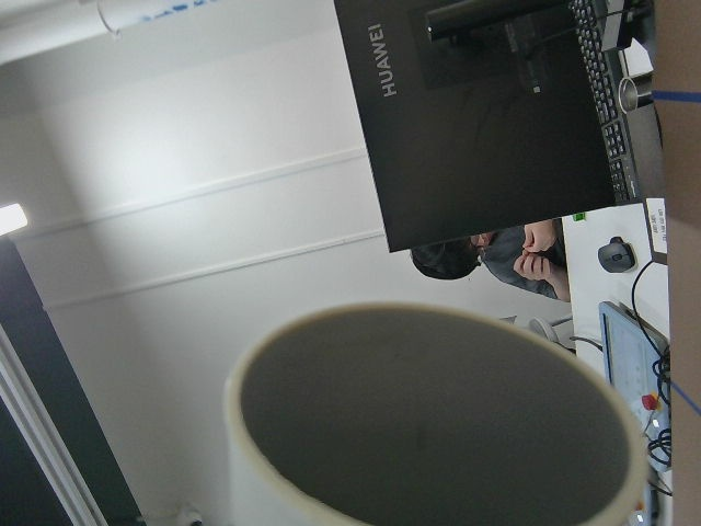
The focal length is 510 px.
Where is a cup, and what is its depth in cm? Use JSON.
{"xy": [392, 413], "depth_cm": 14.4}
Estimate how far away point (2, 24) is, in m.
2.039
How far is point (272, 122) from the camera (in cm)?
241.9
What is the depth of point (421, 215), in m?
0.696
